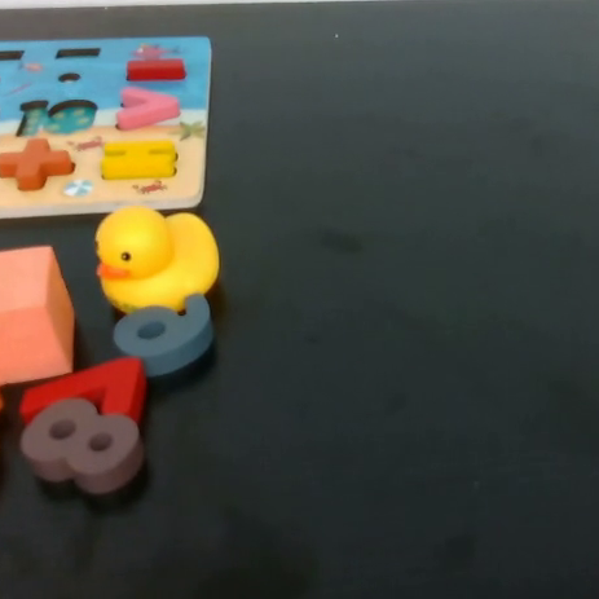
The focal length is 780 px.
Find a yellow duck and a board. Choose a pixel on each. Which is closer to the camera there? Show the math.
Yellow duck: pixel (159, 259), depth ~ 31.0 cm
Board: pixel (101, 119), depth ~ 44.5 cm
Compare the depths: 31.0 < 44.5
Answer: yellow duck
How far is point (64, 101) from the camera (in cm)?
45.9
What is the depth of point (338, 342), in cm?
31.5
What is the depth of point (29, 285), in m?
0.29
